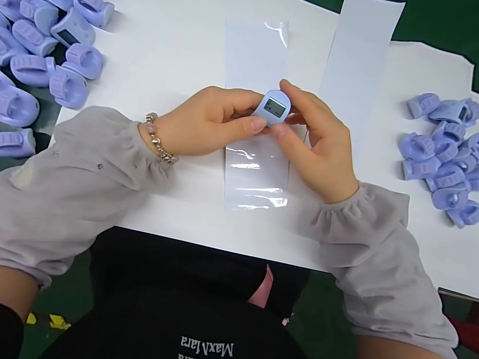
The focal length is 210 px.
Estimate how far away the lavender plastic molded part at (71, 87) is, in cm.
24.1
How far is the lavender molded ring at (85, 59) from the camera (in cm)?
24.5
